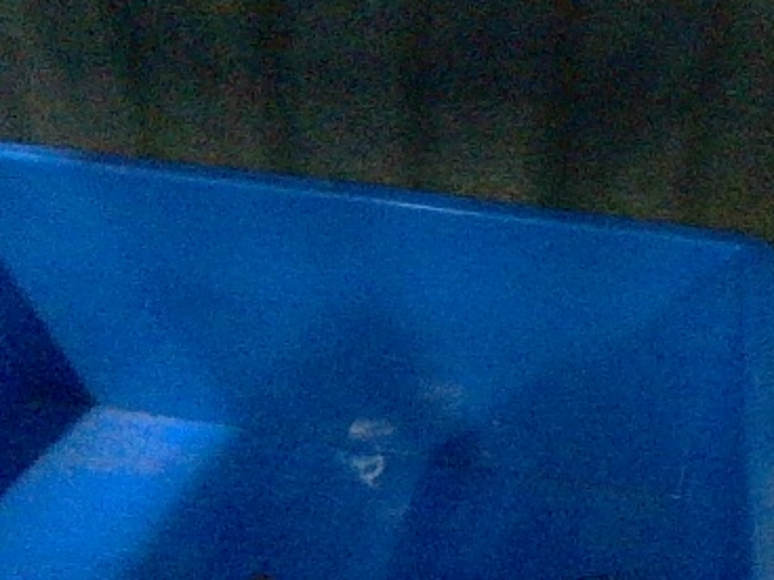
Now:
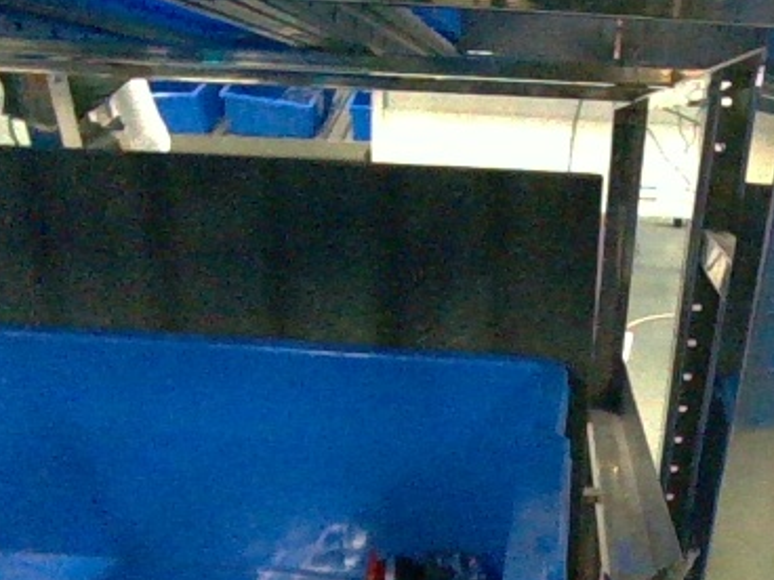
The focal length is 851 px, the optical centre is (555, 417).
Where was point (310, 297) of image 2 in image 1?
[457, 139]
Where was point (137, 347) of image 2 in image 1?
[248, 192]
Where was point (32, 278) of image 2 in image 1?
[122, 96]
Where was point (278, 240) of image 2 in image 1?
[421, 62]
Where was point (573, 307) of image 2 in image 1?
out of view
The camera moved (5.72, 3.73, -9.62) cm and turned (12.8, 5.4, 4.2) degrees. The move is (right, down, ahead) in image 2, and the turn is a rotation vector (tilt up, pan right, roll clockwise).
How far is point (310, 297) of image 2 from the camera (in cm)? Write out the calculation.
In image 1: (457, 139)
Lens distortion: small
Corrected for the turn = (457, 139) rotated by (-12.8, -5.4, -4.2) degrees = (368, 346)
Disparity in x = 368 - 310 = 58 px
Pixels from centre = 368 - 555 = -187 px
Depth = (focal length * move right - pixels from centre * move ahead) / disparity = (851 * 5.72 - (-187) * (-9.62)) / 58 = (4867.72 - 1798.94) / 58 = 3068.78 / 58 = 52.9 cm
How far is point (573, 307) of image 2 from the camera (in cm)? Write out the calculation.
In image 1: out of view, so can't triangulate
Depth ~ 51.6 cm
